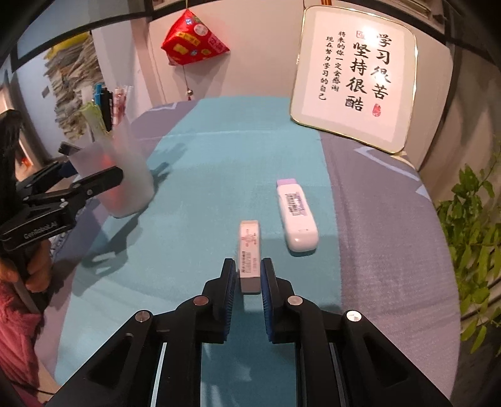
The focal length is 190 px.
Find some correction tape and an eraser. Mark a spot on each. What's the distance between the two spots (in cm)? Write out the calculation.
Correction tape: pixel (296, 215), depth ≈ 15.1 cm
Eraser: pixel (249, 254), depth ≈ 13.6 cm
Gap across the image ≈ 4.6 cm
Depth gap = 15.1 − 13.6 = 1.5 cm
Distance = √(gap across the image² + depth gap²) = √(4.6² + 1.5²) = 4.8 cm
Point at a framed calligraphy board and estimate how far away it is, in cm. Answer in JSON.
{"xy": [353, 74], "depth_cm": 20.1}
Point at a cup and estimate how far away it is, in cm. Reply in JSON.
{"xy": [128, 181], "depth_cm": 16.8}
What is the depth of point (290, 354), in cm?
10.1
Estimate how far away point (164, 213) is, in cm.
18.6
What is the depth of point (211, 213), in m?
0.181
